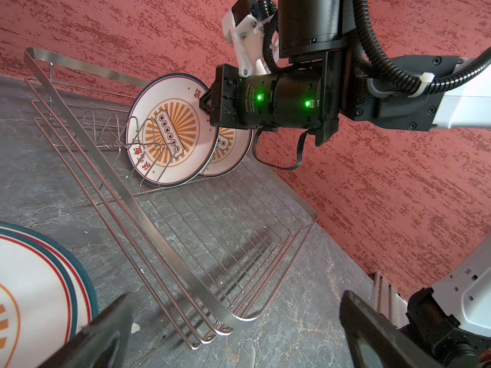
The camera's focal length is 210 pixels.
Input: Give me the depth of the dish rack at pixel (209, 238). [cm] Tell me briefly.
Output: Roughly 36.0 centimeters from the viewpoint.
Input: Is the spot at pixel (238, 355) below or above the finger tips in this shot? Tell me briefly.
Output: The spot at pixel (238, 355) appears below the finger tips in the shot.
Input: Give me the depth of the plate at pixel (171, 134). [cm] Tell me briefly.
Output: Roughly 35.5 centimeters from the viewpoint.
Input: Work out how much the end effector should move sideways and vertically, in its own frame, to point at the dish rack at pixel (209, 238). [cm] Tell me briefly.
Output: Move 4.4 centimeters to the left and 15.0 centimeters down.
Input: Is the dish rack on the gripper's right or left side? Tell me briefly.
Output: Left, that's it.
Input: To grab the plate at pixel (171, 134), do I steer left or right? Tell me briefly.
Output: Left.
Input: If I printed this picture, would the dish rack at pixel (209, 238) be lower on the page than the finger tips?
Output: No.
